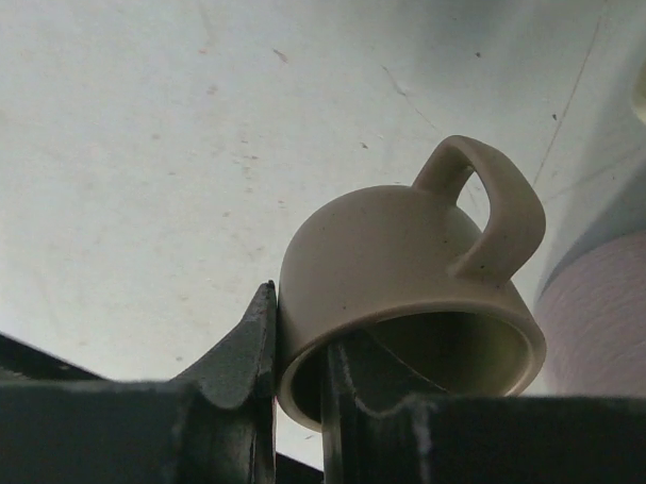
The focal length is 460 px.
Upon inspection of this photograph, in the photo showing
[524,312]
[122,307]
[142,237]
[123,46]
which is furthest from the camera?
[122,307]

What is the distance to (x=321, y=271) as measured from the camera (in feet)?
0.360

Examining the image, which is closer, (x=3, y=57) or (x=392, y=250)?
(x=392, y=250)

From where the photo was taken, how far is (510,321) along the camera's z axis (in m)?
0.101

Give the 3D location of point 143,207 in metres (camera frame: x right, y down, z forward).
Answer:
(-0.101, -0.019, 0.252)

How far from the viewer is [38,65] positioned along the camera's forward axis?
0.231 meters

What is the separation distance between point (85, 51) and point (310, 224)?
17.3 cm

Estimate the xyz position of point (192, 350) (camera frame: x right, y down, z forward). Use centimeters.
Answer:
(-8.3, 6.9, 28.8)

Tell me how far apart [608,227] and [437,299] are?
0.468 feet

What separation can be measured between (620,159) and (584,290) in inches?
2.15

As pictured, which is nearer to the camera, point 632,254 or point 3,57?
point 632,254

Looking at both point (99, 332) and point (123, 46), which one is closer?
point (123, 46)

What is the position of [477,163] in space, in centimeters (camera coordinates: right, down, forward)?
(3.5, -1.8, 10.5)

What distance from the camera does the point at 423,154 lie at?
0.668 feet

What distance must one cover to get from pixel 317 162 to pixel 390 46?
0.194ft

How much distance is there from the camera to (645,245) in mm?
183

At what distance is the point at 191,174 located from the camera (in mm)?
236

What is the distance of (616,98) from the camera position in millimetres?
178

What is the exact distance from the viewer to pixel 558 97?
0.597 ft

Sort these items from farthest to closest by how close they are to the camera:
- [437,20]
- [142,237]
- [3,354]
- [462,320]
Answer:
[3,354]
[142,237]
[437,20]
[462,320]

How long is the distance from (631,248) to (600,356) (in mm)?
54

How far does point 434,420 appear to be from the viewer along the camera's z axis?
0.034 meters

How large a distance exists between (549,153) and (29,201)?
0.283 meters
